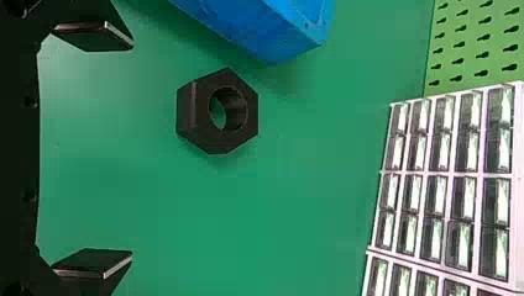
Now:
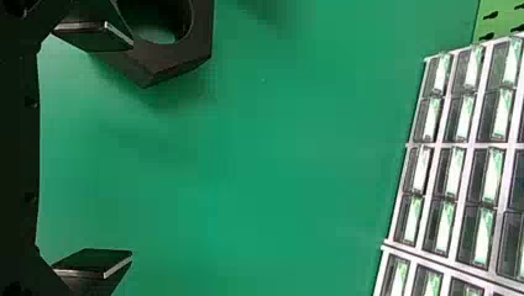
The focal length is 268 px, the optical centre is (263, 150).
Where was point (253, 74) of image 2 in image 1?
[274, 134]
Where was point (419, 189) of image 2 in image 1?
[391, 206]
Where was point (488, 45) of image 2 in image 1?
[433, 99]
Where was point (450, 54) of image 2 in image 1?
[408, 103]
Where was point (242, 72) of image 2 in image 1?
[267, 133]
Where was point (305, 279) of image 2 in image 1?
[314, 280]
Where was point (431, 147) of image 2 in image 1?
[399, 174]
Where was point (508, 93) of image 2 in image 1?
[447, 135]
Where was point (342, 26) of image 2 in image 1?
[331, 90]
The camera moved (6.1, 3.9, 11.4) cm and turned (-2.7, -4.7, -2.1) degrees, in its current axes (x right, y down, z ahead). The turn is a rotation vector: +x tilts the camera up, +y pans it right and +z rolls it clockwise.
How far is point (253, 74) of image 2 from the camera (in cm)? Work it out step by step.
Match in image 1: (274, 134)
Lens distortion: small
With the camera's turn undone = (274, 134) rotated by (2.7, 4.7, 2.1) degrees = (297, 122)
Shift in y = 122 − 74 = 48 px
Pixels from centre = 122 − 150 = -28 px
Depth = (focal length × move down − pixels from centre × move ahead) / shift = (268 × 3.9 − (-28) × 11.4) / 48 = (1045.2 − (-319.2)) / 48 = 1364.4 / 48 = 28.4 cm
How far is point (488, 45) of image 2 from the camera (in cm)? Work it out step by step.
Match in image 1: (433, 99)
Lens distortion: small
With the camera's turn undone = (433, 99) rotated by (2.7, 4.7, 2.1) degrees = (470, 89)
Shift in y = 89 − 45 = 44 px
Pixels from centre = 89 − 150 = -61 px
Depth = (focal length × move down − pixels from centre × move ahead) / shift = (268 × 3.9 − (-61) × 11.4) / 44 = (1045.2 − (-695.4)) / 44 = 1740.6 / 44 = 39.6 cm
